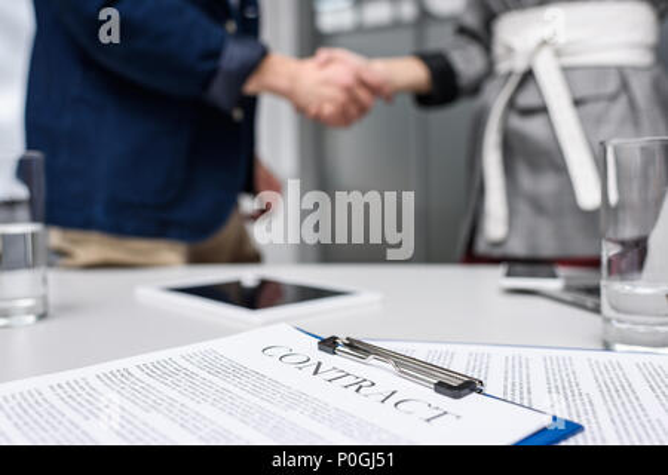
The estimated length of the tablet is 24.8 centimetres.
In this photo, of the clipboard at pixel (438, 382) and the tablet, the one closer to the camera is the clipboard.
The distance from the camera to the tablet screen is 92.4 centimetres.
